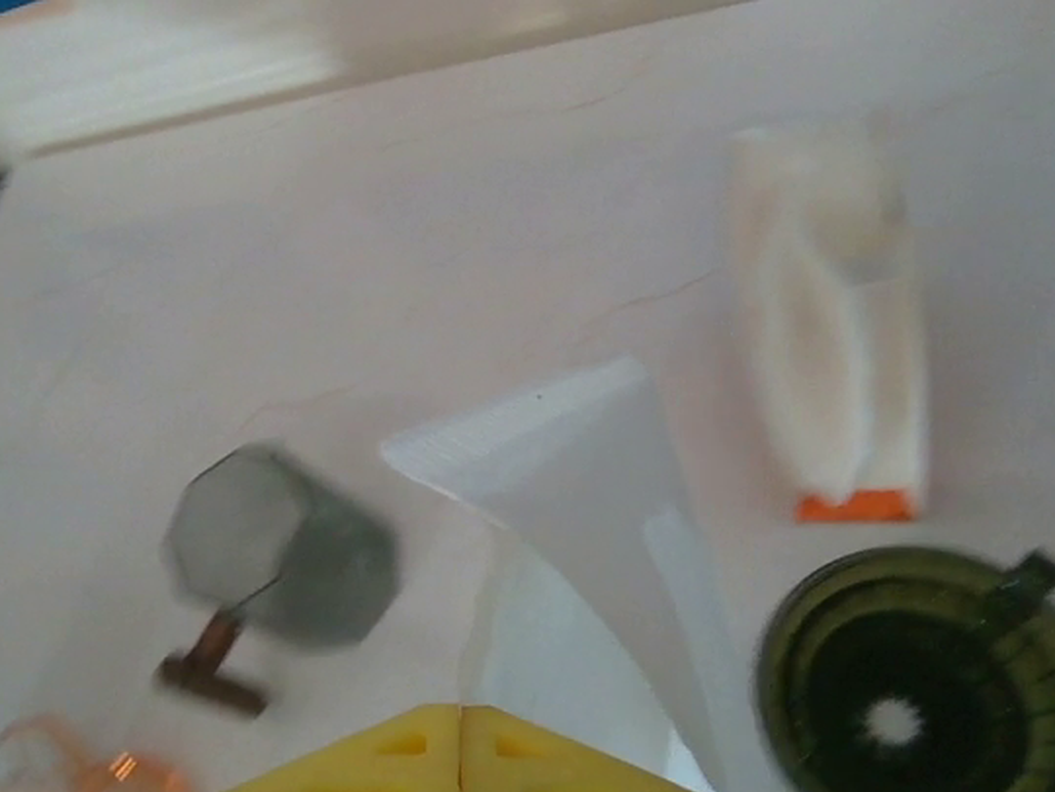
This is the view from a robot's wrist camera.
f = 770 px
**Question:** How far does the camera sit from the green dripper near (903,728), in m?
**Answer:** 0.314 m

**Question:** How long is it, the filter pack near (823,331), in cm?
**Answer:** 17.1 cm

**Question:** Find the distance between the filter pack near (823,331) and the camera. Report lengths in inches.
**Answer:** 11.9 in

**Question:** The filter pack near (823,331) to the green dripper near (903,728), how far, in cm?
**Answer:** 16.7 cm

